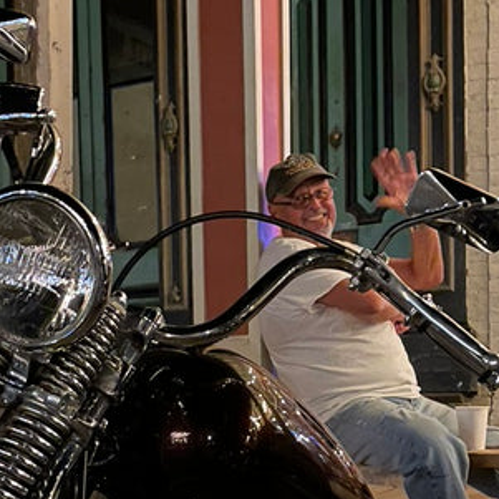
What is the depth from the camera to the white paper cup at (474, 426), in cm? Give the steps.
Edges: (471, 405), (471, 453)
True size across the view ≈ 12.6 cm
Apparent size = 453 − 405 = 48 px
Focal length ≈ 1210 px
Distance from the camera = focal length × true size ÷ apparent size = 1210 × 12.6 ÷ 48 = 317.6 cm
